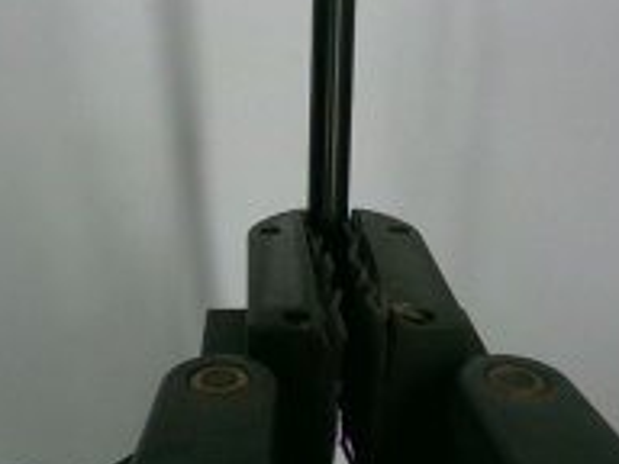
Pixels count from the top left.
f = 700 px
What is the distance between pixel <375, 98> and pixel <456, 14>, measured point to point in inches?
1.1 inches

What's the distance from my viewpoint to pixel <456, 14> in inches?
7.1 inches

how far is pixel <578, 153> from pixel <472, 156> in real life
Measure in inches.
1.1 inches

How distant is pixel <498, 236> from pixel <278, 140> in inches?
2.5 inches

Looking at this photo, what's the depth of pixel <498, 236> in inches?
7.5 inches

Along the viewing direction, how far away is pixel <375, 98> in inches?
7.2 inches

